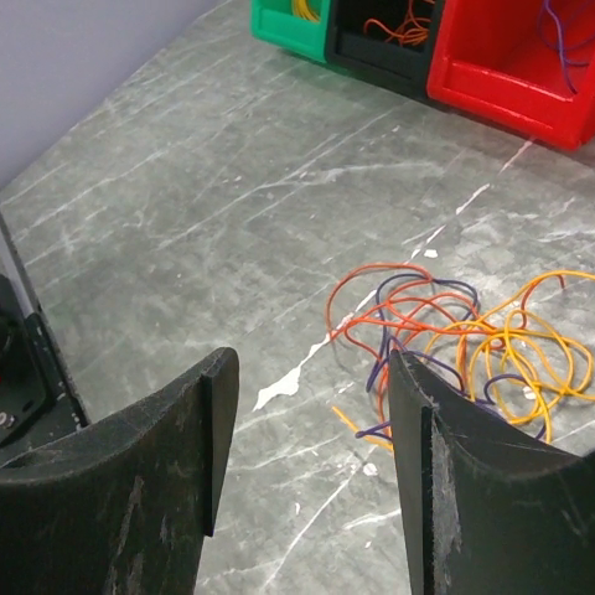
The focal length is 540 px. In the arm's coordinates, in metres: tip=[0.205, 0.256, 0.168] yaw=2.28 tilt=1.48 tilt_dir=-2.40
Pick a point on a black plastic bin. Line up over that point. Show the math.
Black plastic bin: at (391, 62)
Spot straight below the gripper: (442, 498)
Error right in the picture ≈ 0.007 m, ignoring height (the point only appears left of the landing spot because of the viewpoint)
Error up in the picture ≈ 0.310 m
Picture right, in the arm's axes = (cos(yaw), sin(yaw)) = (cos(2.28), sin(2.28)) = (-0.651, 0.759)
Picture up, in the arm's axes = (-sin(yaw), cos(yaw)) = (-0.759, -0.651)
Move = error right × picture right + error up × picture up = 0.007 × (-0.651, 0.759) + 0.310 × (-0.759, -0.651) = (-0.240, -0.196) m
Target = tip + move = (0.205, 0.256) + (-0.240, -0.196) = (-0.035, 0.060) m
Length of the move = √((-0.240)² + (-0.196)²) = 0.310 m
Lined up already (within 0.02 m)? 0.310 ≥ 0.02, so no
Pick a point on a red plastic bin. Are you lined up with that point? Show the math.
Red plastic bin: at (533, 108)
Spot straight below the gripper: (442, 498)
Error right in the picture ≈ 0.092 m
Error up in the picture ≈ 0.213 m
Picture right, in the arm's axes = (cos(yaw), sin(yaw)) = (cos(2.28), sin(2.28)) = (-0.651, 0.759)
Picture up, in the arm's axes = (-sin(yaw), cos(yaw)) = (-0.759, -0.651)
Move = error right × picture right + error up × picture up = 0.092 × (-0.651, 0.759) + 0.213 × (-0.759, -0.651) = (-0.222, -0.069) m
Target = tip + move = (0.205, 0.256) + (-0.222, -0.069) = (-0.017, 0.187) m
Length of the move = √((-0.222)² + (-0.069)²) = 0.232 m
Lined up (within 0.02 m)? 0.232 ≥ 0.02, so no
